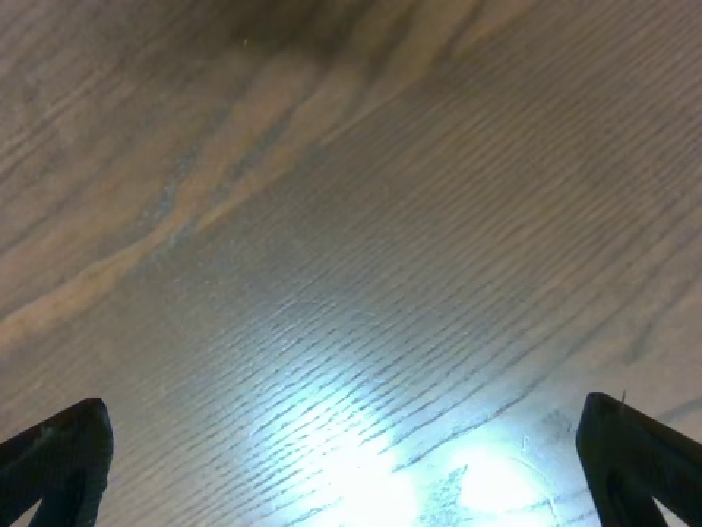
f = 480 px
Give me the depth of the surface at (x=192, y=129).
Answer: ~22.8 cm
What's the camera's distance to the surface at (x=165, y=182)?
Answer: ~23.1 cm
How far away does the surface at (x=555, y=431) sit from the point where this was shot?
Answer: ~25.2 cm
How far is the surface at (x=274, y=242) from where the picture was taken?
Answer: ~23.6 cm
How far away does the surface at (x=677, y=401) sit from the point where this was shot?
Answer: ~25.0 cm
